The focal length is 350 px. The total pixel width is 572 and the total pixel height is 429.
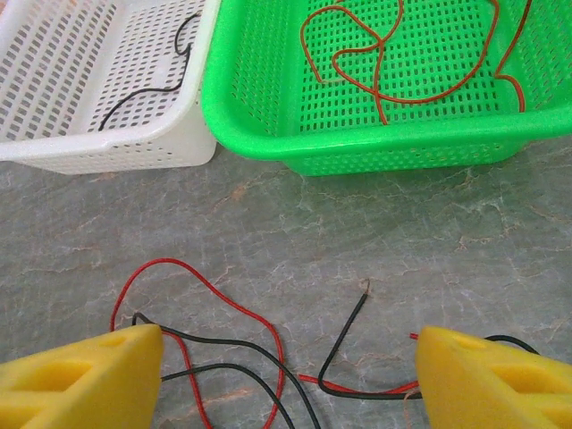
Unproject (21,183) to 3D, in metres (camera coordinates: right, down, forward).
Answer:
(-0.325, -0.034, 0.420)

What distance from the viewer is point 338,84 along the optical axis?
339 mm

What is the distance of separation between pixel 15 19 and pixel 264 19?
0.275 m

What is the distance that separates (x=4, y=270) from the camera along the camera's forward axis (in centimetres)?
37.3

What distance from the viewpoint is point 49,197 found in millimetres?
397

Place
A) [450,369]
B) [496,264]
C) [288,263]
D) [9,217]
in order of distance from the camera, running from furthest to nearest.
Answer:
[9,217] > [288,263] > [496,264] > [450,369]

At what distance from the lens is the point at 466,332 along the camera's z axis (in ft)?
0.763

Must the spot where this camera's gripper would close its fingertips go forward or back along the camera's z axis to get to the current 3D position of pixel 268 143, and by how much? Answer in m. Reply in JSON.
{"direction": "forward", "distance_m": 0.123}

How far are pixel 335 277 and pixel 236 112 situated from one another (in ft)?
0.478

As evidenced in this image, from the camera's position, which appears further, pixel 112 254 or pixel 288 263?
pixel 112 254

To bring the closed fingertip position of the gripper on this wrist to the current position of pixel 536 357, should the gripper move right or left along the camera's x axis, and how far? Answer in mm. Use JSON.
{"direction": "right", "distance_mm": 51}

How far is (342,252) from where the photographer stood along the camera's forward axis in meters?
0.277

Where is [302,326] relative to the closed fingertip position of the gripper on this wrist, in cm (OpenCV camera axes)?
(0.9, 5.2, 17.0)

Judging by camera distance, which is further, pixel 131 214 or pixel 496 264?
pixel 131 214

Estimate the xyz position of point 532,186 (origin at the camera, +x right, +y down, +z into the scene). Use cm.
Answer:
(18.0, -1.9, 25.7)

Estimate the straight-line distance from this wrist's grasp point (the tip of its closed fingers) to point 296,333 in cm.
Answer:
17.9

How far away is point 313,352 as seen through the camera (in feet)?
0.835

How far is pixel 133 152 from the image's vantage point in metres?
0.295

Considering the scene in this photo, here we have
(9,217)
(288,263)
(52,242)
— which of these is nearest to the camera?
(288,263)

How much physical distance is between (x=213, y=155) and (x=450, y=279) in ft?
0.794

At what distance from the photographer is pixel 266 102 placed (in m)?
0.307

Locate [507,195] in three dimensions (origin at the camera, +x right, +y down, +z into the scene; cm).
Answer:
(16.3, -1.2, 25.9)

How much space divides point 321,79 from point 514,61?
164 millimetres

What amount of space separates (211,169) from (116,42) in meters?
0.272

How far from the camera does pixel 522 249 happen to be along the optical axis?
0.243 m

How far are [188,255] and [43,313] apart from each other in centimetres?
16.0

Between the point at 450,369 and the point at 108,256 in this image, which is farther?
the point at 108,256
